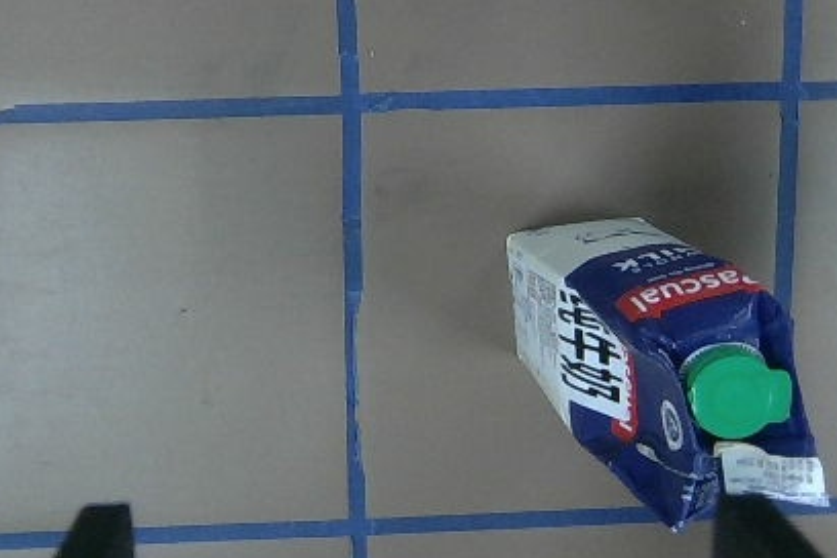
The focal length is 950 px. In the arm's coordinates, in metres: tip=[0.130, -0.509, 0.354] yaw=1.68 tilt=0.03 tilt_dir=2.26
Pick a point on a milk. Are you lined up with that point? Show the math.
Milk: at (651, 372)
Spot straight below the gripper: (355, 232)
Offset right in the image ≈ 0.103 m
Offset up in the image ≈ -0.030 m
Image right, in the arm's axes = (cos(yaw), sin(yaw)) = (cos(1.68), sin(1.68)) = (-0.109, 0.994)
Image up, in the arm's axes = (-sin(yaw), cos(yaw)) = (-0.994, -0.109)
Move = offset right × image right + offset up × image up = 0.103 × (-0.109, 0.994) + (-0.030) × (-0.994, -0.109) = (0.019, 0.106) m
Target = tip + move = (0.130, -0.509) + (0.019, 0.106) = (0.149, -0.403) m
Distance to move = √(0.019² + 0.106²) = 0.108 m
Lined up (within 0.02 m)? 0.108 ≥ 0.02, so no
